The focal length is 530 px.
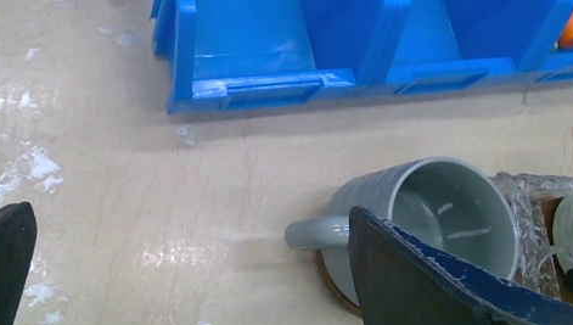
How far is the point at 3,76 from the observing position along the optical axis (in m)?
0.364

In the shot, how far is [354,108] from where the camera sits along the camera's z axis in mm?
464

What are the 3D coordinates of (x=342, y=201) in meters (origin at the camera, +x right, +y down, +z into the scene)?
(0.038, 0.027, 0.384)

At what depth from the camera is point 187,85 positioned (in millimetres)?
350

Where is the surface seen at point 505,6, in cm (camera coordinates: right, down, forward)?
(18.3, -13.2, 46.2)

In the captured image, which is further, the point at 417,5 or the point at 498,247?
the point at 417,5

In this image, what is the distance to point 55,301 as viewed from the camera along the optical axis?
344 millimetres

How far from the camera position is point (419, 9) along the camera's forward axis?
51.4 cm

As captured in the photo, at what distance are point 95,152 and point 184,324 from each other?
14.0 centimetres

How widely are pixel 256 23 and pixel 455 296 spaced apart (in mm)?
390

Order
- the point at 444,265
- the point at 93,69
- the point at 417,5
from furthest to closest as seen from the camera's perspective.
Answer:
the point at 417,5 → the point at 93,69 → the point at 444,265

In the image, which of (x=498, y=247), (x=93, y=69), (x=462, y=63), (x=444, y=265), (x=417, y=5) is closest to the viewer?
(x=444, y=265)

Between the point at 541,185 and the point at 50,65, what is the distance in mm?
358

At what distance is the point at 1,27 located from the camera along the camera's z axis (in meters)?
0.372

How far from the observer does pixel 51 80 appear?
37.6cm

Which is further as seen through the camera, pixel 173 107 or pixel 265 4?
pixel 265 4

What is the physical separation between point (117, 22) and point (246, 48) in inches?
4.29

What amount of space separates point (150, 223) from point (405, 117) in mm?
244

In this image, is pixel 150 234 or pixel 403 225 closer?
pixel 150 234

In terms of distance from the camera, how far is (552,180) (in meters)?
0.376

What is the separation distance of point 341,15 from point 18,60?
0.250m

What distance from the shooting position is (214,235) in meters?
0.394

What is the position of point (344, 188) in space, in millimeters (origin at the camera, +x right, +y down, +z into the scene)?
(42, 18, 401)
